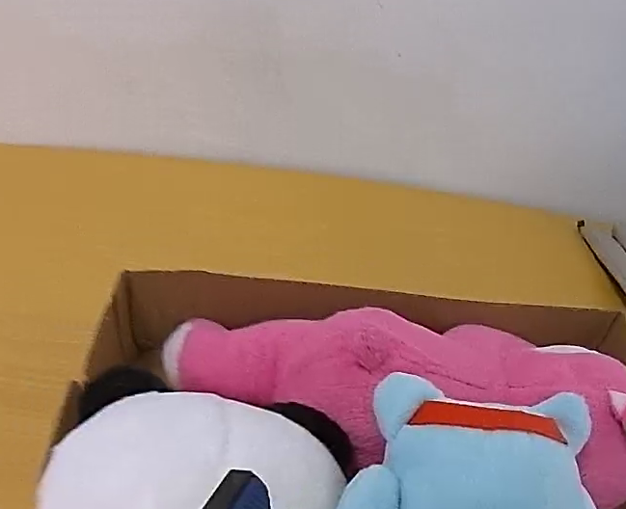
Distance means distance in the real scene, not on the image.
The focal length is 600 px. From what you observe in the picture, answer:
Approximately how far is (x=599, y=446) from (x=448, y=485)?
15.5 cm

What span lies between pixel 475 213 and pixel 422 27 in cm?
27.4

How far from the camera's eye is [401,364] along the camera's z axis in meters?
0.35

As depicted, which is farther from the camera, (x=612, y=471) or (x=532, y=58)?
(x=532, y=58)

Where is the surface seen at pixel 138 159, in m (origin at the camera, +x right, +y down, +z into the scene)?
(-0.247, -0.133, 0.800)

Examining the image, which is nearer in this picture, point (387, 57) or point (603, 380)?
point (603, 380)

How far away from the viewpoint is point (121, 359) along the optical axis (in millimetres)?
423

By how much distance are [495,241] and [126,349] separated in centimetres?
50.9

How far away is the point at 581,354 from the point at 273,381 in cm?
22.0

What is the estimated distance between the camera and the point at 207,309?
0.46 metres

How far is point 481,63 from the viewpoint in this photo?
0.76 m

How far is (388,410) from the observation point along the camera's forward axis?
28.3 centimetres

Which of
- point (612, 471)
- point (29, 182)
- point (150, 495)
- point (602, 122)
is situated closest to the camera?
point (150, 495)

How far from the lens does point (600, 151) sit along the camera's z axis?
0.84 meters

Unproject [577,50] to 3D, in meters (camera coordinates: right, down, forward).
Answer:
(0.358, -0.300, 0.750)

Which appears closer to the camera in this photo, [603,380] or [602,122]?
[603,380]

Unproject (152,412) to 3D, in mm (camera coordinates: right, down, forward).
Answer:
(-75, 69, 258)

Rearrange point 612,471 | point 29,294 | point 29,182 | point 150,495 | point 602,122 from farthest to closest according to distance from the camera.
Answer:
point 602,122
point 29,182
point 29,294
point 612,471
point 150,495

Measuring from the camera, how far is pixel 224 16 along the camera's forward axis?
2.373ft

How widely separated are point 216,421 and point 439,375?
6.32 inches

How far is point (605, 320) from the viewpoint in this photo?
19.45 inches

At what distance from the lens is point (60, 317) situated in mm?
508

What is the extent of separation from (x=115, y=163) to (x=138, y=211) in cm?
14.1
